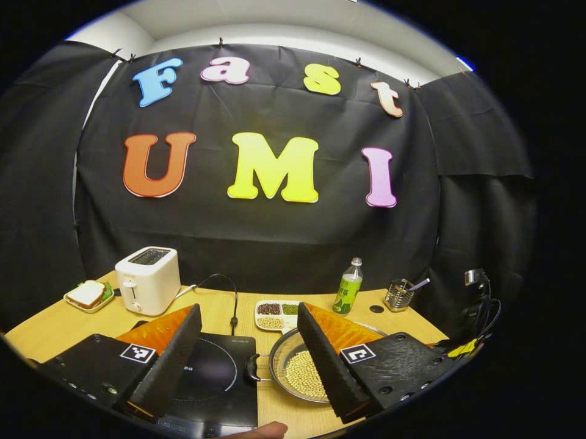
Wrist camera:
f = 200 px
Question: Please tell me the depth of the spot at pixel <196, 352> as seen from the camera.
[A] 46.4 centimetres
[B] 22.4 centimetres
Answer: B

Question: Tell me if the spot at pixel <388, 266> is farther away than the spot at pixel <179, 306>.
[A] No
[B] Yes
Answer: B

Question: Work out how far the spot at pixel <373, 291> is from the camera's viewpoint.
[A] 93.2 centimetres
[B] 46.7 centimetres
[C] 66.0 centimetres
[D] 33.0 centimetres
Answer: C

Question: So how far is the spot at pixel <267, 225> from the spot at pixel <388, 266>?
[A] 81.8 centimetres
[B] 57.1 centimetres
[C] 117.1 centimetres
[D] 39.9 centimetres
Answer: B

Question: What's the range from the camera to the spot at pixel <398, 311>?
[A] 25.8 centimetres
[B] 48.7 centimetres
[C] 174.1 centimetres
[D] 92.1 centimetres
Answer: B

